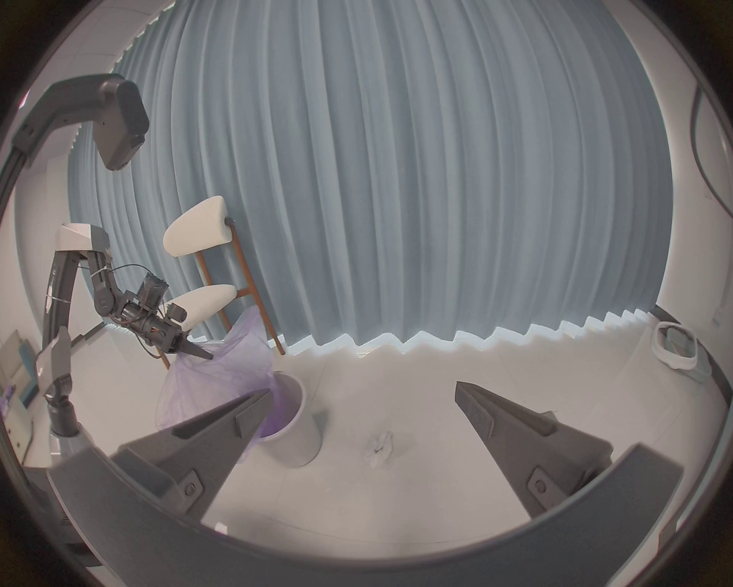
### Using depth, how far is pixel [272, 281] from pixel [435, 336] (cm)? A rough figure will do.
84 cm.

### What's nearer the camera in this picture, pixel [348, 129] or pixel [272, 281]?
Pixel [348, 129].

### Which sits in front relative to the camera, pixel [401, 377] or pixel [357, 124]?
Pixel [357, 124].

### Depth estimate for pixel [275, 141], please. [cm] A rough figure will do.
59 cm.

